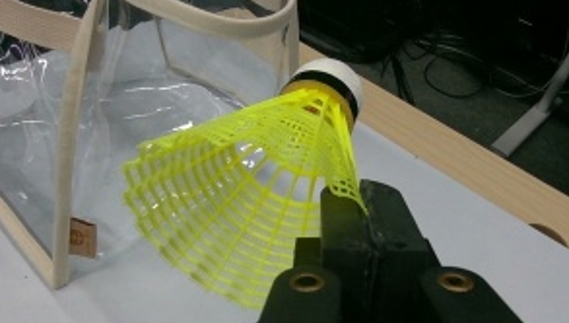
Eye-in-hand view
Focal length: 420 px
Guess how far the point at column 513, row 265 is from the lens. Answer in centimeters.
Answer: Roughly 33.3 cm.
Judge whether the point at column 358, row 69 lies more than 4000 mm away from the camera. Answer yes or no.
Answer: No.
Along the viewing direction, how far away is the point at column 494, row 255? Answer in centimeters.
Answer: Roughly 34.0 cm.
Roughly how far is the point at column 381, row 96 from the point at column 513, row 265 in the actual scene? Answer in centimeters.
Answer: Roughly 27.3 cm.
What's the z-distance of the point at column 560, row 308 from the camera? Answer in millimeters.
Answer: Roughly 305 mm.
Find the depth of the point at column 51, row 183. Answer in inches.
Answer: Roughly 15.1 in.
